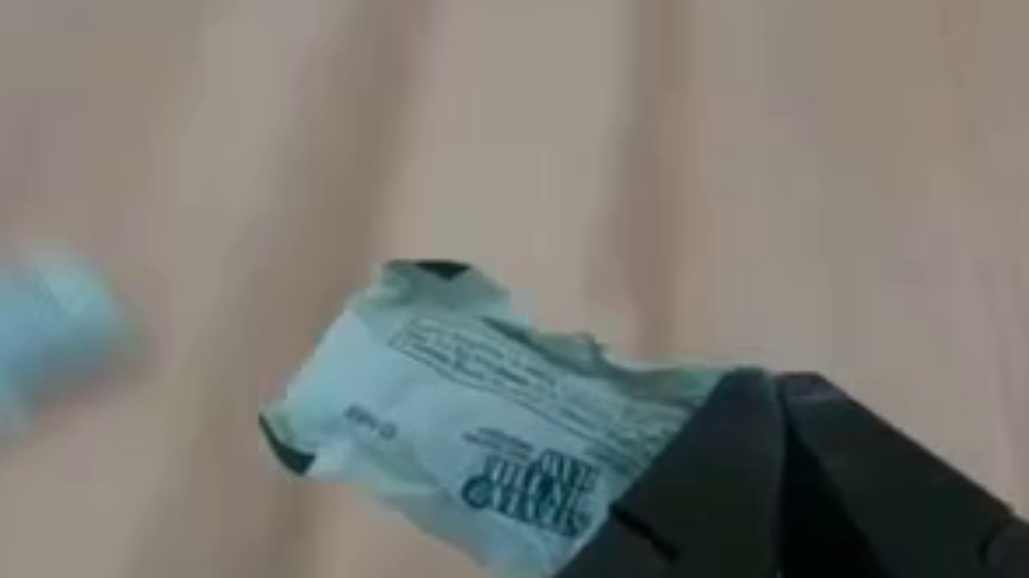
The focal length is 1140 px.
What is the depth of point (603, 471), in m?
0.110
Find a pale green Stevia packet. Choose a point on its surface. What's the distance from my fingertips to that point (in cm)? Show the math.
Where the fingertips would meet: pixel (768, 415), depth ≈ 10.9 cm
Pale green Stevia packet: pixel (467, 411), depth ≈ 11.1 cm
Forward = object depth - fingertip depth = 11.1 - 10.9 = 0.2 cm
Right of the fingertips ≈ -2.9 cm
Down from the fingertips ≈ 0.0 cm
Distance = sqrt(forward^2 + right^2 + down^2) = sqrt(0.2^2 + (-2.9)^2 + 0.0^2) = 2.9 cm
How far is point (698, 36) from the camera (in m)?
0.214
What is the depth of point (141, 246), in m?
0.192
